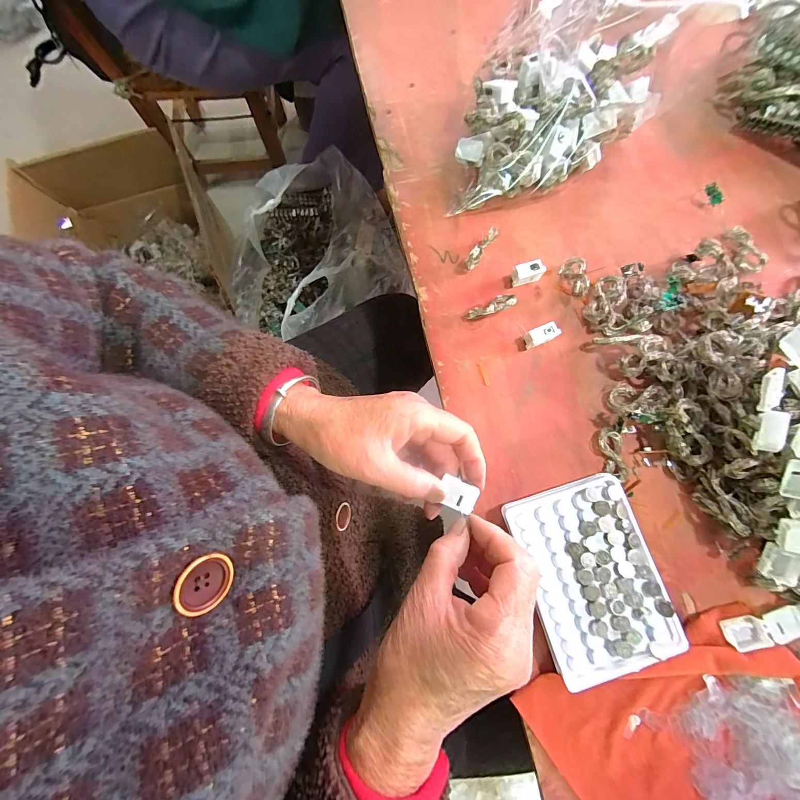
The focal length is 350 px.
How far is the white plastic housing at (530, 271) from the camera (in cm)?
32.8
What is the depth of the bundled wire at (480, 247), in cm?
33.3
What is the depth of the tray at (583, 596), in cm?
27.1
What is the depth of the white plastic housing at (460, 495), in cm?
23.7
